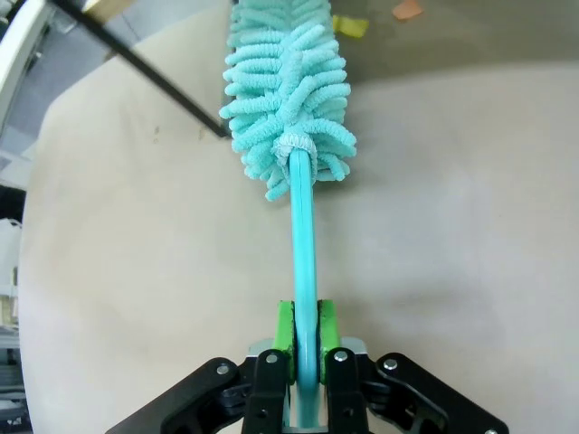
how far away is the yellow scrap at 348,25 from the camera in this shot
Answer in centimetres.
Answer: 25.3 centimetres.
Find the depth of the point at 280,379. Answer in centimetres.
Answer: That's 9.3 centimetres.
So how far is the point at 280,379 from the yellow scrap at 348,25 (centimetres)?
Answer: About 28.2 centimetres.
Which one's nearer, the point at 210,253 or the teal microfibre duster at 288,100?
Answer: The teal microfibre duster at 288,100 is nearer.
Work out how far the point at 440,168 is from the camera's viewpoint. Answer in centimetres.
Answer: Close to 20.5 centimetres.
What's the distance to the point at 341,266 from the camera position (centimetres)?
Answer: Roughly 21.7 centimetres from the viewpoint.
